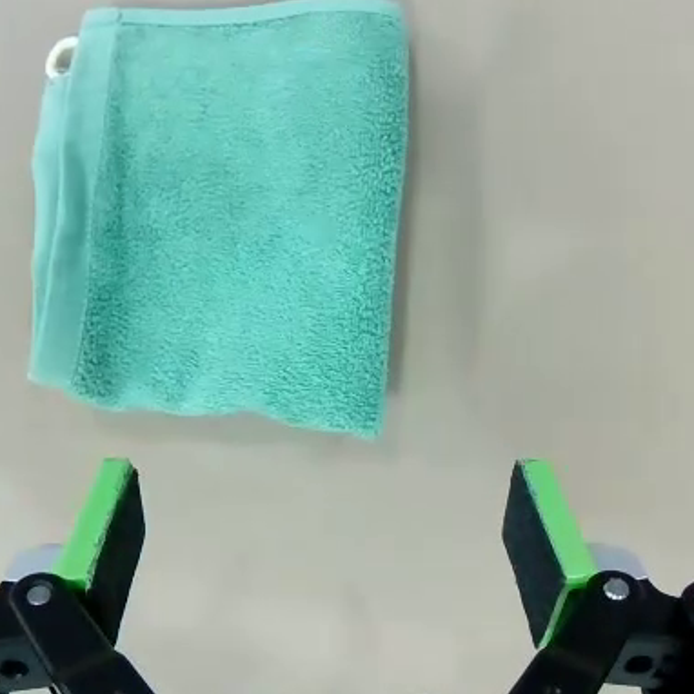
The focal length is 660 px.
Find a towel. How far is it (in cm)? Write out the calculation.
Position in the image: (220, 213)
Edges: (198, 414), (233, 7)
Apparent size = √((233 - 198)² + (414 - 7)²) = 409 px
Actual size ≈ 19.6 cm
Distance from the camera = focal length · actual size / apparent size = 660 · 19.6 / 409 = 31.6 cm
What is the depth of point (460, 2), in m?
0.272
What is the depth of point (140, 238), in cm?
31.0
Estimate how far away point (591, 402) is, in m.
0.285
